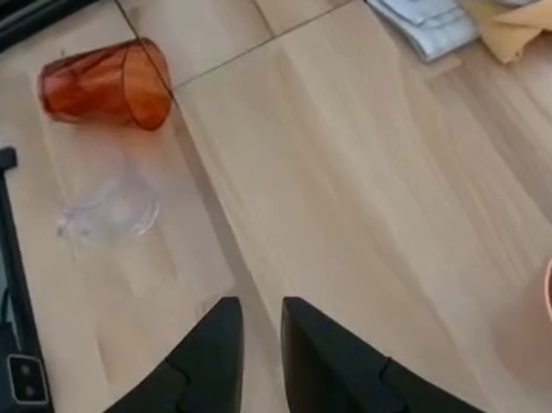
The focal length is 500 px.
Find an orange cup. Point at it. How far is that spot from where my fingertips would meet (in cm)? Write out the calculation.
Where the fingertips would meet: pixel (268, 316), depth: about 10.9 cm
Orange cup: pixel (104, 84), depth: about 47.1 cm
Ahead = object depth - fingertip depth = 47.1 - 10.9 = 36.2 cm
Right of the fingertips: about -11.9 cm
Down from the fingertips: about -15.6 cm
Straight-line distance = sqrt(ahead^2 + right^2 + down^2) = sqrt(36.2^2 + (-11.9)^2 + (-15.6)^2) = 41.2 cm
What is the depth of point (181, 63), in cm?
54.8
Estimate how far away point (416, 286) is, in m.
0.360
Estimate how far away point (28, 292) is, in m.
0.495
